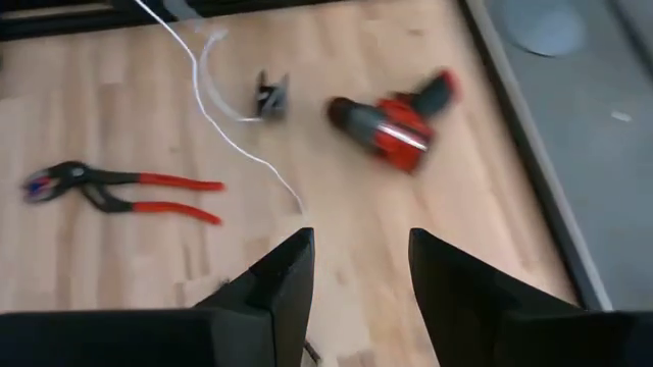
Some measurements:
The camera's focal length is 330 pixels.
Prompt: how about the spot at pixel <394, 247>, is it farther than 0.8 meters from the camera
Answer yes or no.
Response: no

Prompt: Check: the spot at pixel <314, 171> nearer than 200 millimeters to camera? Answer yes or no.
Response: no

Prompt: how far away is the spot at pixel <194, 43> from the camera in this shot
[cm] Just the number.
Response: 50.4

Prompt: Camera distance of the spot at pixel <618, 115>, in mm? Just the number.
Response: 1531

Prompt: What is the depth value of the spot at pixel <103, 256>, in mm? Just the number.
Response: 403

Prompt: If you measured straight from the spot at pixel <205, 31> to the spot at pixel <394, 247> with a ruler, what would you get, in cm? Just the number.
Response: 43.5

